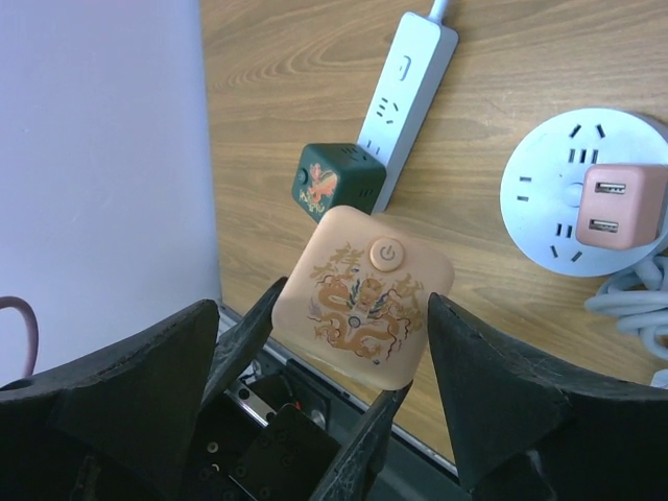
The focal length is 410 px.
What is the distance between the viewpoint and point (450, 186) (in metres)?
0.35

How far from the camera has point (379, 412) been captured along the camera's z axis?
0.17 m

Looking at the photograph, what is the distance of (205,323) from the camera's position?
0.440 ft

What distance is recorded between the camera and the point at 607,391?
0.07m

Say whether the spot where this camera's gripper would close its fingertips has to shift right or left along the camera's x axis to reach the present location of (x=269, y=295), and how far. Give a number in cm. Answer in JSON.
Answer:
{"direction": "left", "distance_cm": 2.3}

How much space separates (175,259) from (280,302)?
681 millimetres

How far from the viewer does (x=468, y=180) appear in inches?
13.20

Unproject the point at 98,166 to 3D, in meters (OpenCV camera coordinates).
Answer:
(-0.382, -0.140, 0.658)

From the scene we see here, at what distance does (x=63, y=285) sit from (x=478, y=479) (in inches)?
29.20

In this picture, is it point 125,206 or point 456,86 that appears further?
point 125,206

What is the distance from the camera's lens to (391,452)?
470mm

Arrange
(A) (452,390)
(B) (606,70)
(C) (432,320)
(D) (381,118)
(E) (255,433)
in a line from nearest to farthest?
(A) (452,390), (C) (432,320), (E) (255,433), (B) (606,70), (D) (381,118)

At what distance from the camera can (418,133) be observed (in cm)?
36.2

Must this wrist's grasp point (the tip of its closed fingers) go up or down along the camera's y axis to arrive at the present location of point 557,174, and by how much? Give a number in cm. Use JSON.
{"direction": "up", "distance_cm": 6.8}

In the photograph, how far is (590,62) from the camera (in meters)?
0.25

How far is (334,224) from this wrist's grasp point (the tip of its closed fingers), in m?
0.03

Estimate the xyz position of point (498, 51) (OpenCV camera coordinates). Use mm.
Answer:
(118, -147, 297)

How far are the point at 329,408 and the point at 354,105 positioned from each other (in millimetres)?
384

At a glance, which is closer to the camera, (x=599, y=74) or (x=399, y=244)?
(x=399, y=244)

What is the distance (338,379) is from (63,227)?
1.621ft

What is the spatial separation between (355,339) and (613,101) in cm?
22.8

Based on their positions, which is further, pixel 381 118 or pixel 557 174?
pixel 381 118

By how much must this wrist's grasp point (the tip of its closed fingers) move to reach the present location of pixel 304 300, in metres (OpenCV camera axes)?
(-0.006, -0.002, 0.000)

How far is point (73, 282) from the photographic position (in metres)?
0.67

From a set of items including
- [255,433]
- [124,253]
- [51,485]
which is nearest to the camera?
[51,485]

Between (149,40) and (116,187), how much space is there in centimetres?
24.5

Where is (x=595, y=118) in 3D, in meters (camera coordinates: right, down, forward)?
(0.148, -0.077, 0.233)
